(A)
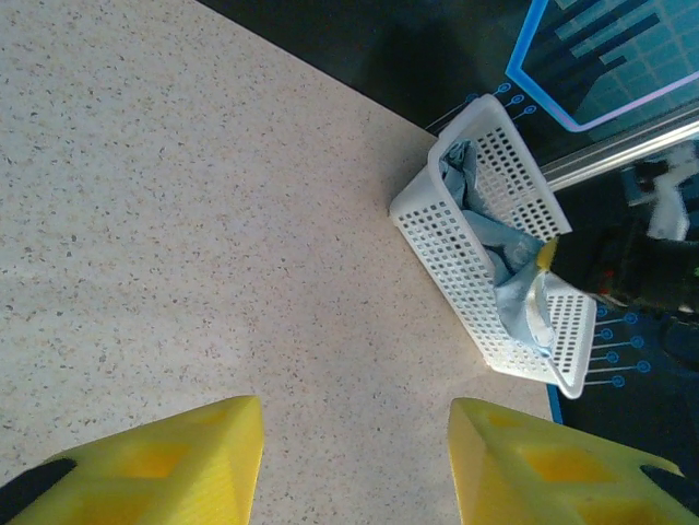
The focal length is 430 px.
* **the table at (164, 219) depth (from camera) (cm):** 33.3
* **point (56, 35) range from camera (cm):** 31.5
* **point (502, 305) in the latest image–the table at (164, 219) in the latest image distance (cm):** 33.4
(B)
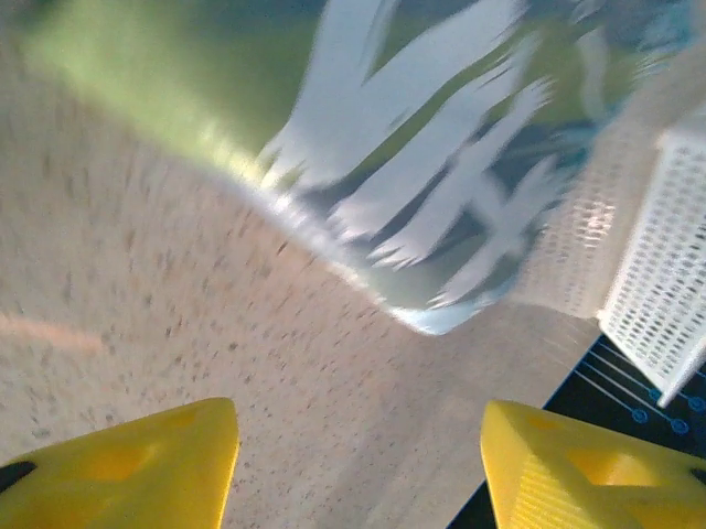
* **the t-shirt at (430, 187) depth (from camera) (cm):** 15.4
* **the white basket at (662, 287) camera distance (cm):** 41.7
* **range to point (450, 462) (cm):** 45.3
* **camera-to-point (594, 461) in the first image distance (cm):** 6.5
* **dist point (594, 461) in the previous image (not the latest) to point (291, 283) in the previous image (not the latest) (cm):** 34.6
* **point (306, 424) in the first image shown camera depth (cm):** 36.7
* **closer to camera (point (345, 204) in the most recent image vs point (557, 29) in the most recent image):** point (345, 204) in the most recent image
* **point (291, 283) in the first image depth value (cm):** 39.8
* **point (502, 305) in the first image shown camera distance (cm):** 44.3
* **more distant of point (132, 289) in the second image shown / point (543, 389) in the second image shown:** point (543, 389) in the second image shown
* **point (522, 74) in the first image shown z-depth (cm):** 55.2
